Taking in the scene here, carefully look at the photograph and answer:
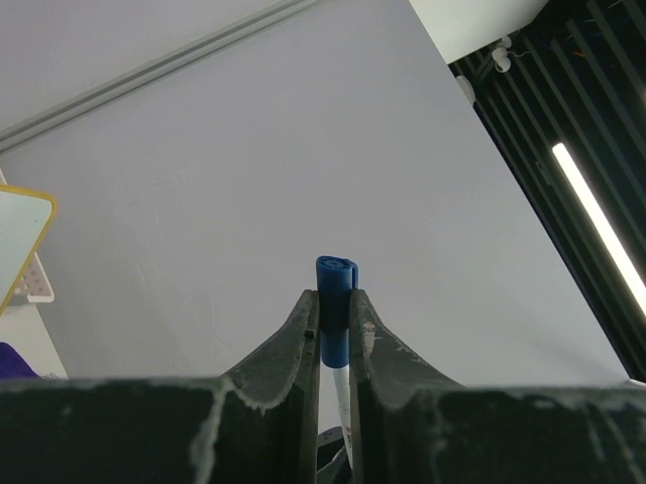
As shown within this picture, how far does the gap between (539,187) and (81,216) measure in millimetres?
2614

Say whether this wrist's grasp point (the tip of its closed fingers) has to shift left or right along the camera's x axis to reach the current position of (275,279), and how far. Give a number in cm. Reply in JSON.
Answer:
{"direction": "left", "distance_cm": 9.7}

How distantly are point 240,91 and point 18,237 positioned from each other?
0.559 meters

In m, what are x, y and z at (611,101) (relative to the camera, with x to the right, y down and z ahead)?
(1.353, -0.662, 1.979)

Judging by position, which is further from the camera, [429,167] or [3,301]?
[429,167]

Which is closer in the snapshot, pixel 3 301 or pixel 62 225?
pixel 3 301

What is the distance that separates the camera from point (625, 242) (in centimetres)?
221.4

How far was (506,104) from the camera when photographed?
2.586 metres

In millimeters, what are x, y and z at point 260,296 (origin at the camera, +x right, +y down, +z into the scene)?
(-120, 107, 854)

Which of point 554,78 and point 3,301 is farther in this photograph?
point 554,78

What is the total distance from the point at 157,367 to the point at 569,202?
246.2 cm

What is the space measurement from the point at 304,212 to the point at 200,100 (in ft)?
1.037

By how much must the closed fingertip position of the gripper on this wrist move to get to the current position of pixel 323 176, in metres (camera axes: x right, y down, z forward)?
(-0.002, -0.150, 0.730)

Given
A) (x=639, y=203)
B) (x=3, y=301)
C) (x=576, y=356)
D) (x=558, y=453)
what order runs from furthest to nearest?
1. (x=639, y=203)
2. (x=576, y=356)
3. (x=3, y=301)
4. (x=558, y=453)

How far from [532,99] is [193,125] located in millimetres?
2175

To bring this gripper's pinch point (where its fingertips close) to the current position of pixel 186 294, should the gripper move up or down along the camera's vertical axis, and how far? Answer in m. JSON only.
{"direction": "down", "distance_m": 0.084}

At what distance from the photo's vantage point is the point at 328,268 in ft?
0.447

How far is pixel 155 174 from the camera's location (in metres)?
0.885

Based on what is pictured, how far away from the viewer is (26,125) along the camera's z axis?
2.865 feet

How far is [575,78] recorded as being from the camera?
6.680ft

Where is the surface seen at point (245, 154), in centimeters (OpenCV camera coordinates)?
(-15.5, -17.6, 88.7)

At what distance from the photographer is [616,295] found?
2.488 meters

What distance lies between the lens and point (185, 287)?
33.79 inches

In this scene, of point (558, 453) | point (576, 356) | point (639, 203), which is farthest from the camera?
point (639, 203)

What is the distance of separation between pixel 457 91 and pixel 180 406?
96.8 cm

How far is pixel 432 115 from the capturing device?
0.891m

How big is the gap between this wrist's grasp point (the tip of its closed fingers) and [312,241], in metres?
0.717
